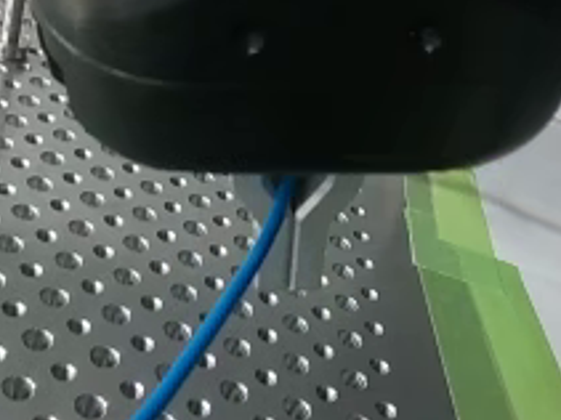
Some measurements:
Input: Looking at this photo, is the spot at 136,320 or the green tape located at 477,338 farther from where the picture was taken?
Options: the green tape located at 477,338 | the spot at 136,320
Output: the green tape located at 477,338
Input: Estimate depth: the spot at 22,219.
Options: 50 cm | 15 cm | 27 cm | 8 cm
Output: 27 cm
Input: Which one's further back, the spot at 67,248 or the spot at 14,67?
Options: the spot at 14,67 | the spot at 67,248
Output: the spot at 14,67
